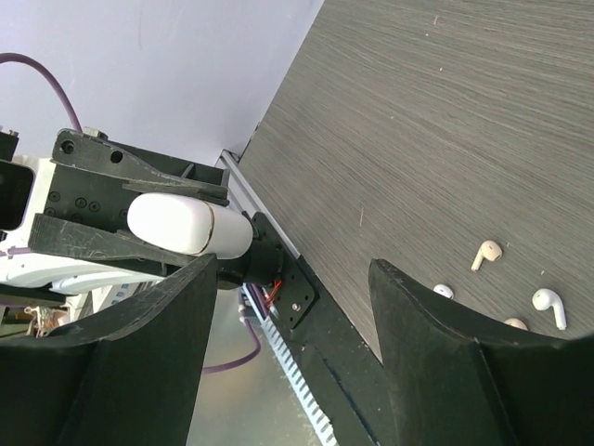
Compared to the point at (550,105), how much farther from the lens is the point at (303,421) (meters)? Roughly is fine.
=> approximately 0.14 m
Could you estimate how far the point at (571,193) is from the camera (meters)? Roughly is fine.
=> approximately 0.29 m
Depth estimate for the point at (140,391), please. Give it in meters. Roughly is fine.
=> approximately 0.08 m
depth of the point at (159,164)
Give it in meters. Roughly is fine.
=> approximately 0.22 m
The point at (159,164) is how far from the point at (571,193) (meters)? Roughly is fine.
=> approximately 0.31 m
In three-dimensional space, how far apart are the point at (393,68) and the point at (518,282) (meters)? Roughly is fine.
=> approximately 0.29 m
